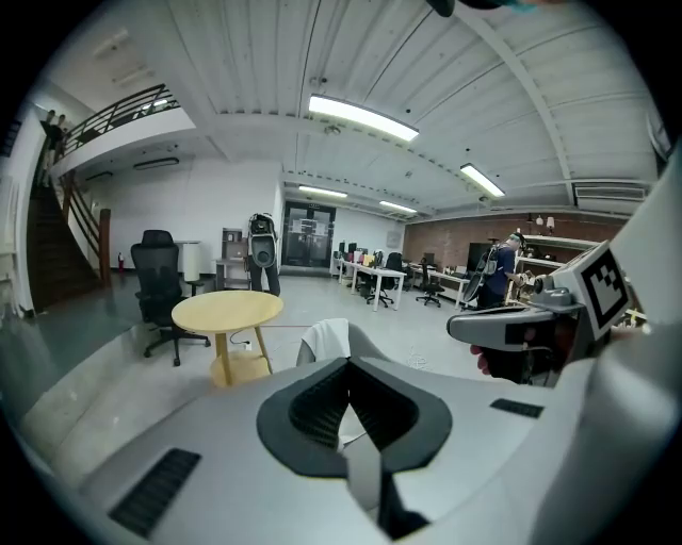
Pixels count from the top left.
Query: whether pixel column 211, row 280 is farther from the viewer than pixel column 464, row 191
[a] No
[b] Yes
Result: a
Query: From where the camera stands, is pixel column 307, row 212 or pixel column 203, row 341 closer?
[a] pixel column 203, row 341
[b] pixel column 307, row 212
Result: a
Query: Which one is more distant from the lens: pixel column 467, row 212 or pixel column 322, row 217?
[a] pixel column 467, row 212
[b] pixel column 322, row 217
Result: b
Query: What is the true 3D distance from pixel column 467, row 212 to pixel column 203, row 341?
[a] 3.8 m
[b] 5.9 m
[c] 1.6 m
[d] 2.5 m
Result: b
Query: Less than 7 m between the lens and pixel column 458, row 287?
[a] Yes
[b] No
Result: a
Query: Distance of pixel column 322, row 217 relative to pixel column 458, row 287?
[a] 1.3 m
[b] 4.8 m
[c] 2.5 m
Result: b
